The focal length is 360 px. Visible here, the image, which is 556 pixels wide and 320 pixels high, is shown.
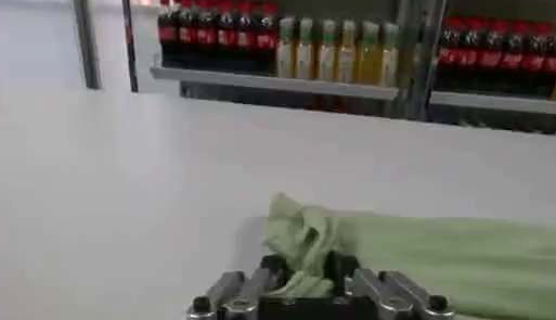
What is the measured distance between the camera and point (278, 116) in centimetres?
55.8

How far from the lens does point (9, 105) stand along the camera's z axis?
1.711ft

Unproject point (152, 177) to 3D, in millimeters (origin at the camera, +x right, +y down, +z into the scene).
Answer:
(-120, 17, 343)

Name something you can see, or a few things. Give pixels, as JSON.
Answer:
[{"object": "shirt", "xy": [480, 267]}]

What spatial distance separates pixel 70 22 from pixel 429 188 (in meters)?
2.18

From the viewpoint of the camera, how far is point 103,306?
7.85 inches

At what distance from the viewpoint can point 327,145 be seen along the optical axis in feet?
1.48

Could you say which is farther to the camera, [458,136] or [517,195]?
[458,136]

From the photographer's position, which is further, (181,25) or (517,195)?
(181,25)

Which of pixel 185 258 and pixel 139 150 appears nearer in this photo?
pixel 185 258

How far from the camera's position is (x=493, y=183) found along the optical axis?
37.4 centimetres

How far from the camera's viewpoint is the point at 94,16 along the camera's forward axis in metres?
1.95

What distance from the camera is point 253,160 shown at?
1.306ft

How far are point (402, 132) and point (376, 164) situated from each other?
14.1 centimetres

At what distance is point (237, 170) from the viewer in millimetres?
369

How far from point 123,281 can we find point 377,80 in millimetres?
1197

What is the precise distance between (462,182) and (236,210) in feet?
0.80

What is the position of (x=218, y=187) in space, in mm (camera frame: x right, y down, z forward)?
(-55, 25, 333)
